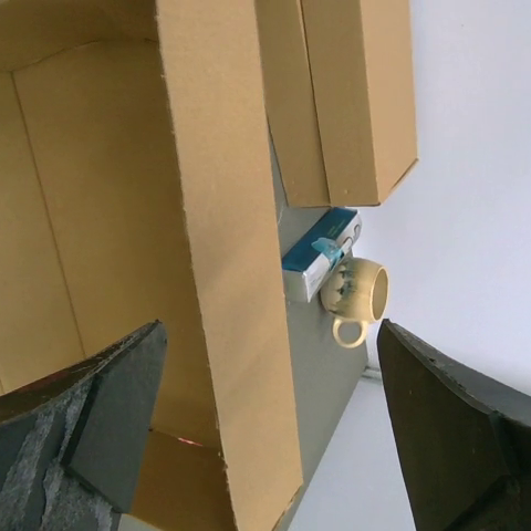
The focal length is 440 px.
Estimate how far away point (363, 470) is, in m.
0.77
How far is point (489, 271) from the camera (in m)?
0.71
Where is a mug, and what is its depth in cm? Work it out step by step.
Pixel: (354, 293)
Opposite edges: (332, 328), (379, 265)
Span in the image = sqrt((379 - 332)^2 + (328 - 265)^2) = 79 px
Real span: about 11.8 cm
Depth = focal length * real span / span in the image = 440 * 11.8 / 79 = 65.7 cm
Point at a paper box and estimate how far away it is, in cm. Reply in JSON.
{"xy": [337, 58], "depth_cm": 44.5}
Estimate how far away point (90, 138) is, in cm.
25.5
